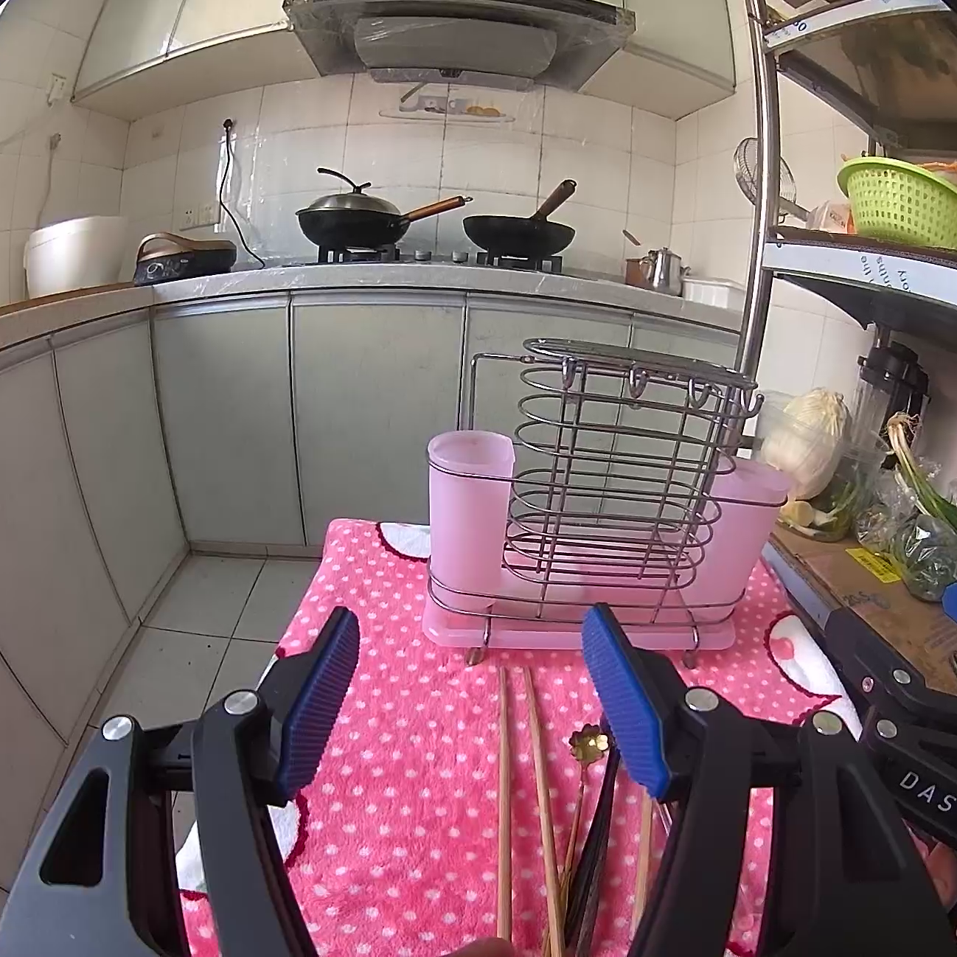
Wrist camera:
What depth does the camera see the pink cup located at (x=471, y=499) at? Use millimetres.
301 mm
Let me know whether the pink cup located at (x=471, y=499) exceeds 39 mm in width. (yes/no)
Yes
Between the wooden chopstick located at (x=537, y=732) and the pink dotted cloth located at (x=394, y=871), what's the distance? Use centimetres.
13.8 cm
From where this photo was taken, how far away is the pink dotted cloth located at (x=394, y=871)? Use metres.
0.189 m
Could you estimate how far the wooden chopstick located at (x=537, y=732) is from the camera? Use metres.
0.283 m
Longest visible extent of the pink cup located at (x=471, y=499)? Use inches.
5.4 in
